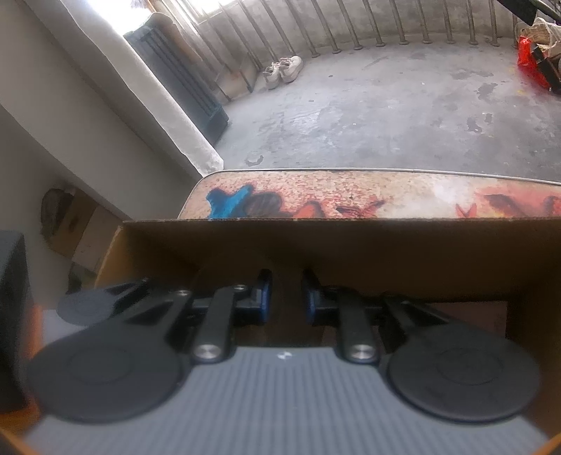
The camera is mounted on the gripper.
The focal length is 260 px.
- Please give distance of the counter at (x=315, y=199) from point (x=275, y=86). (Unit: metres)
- 1.442 m.
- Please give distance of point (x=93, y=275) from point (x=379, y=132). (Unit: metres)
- 1.476 m.
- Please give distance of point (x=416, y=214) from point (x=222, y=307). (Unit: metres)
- 0.192 m.
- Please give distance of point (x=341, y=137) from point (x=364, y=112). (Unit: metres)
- 0.171 m.
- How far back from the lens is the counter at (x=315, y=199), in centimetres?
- 27.2 cm.
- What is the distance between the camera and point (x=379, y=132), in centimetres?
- 93.3 cm.
